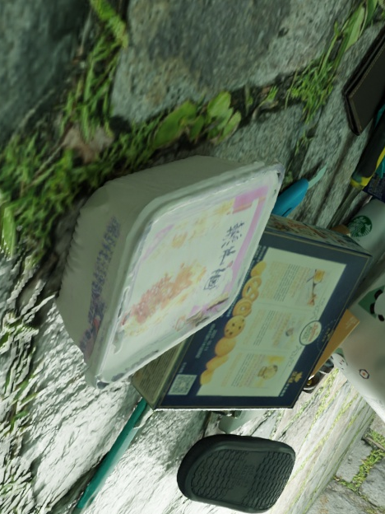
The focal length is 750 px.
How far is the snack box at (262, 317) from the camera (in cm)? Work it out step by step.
Edges: (339, 233), (186, 409)
Actual size ≈ 21.1 cm
Size in pixels = √((339 − 186)² + (409 − 233)²) = 233 px
Depth = focal length × actual size / size in pixels = 750 × 21.1 / 233 = 67.9 cm
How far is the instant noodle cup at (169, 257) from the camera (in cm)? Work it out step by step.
Edges: (199, 156), (105, 386)
Actual size ≈ 16.5 cm
Size in pixels = √((199 − 105)² + (386 − 156)²) = 248 px
Depth = focal length × actual size / size in pixels = 750 × 16.5 / 248 = 49.9 cm
